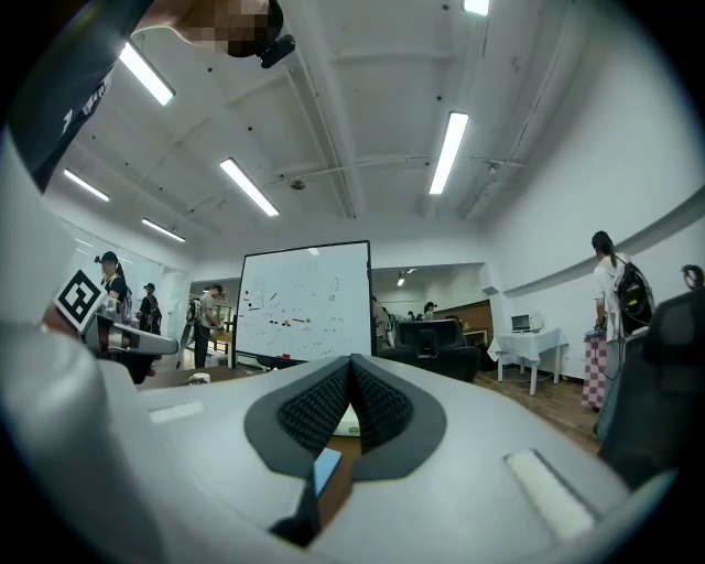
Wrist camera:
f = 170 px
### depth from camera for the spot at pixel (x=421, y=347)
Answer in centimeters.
70 cm

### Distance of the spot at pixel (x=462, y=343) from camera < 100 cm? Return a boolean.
true

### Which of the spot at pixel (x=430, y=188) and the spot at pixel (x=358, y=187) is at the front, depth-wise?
the spot at pixel (x=430, y=188)

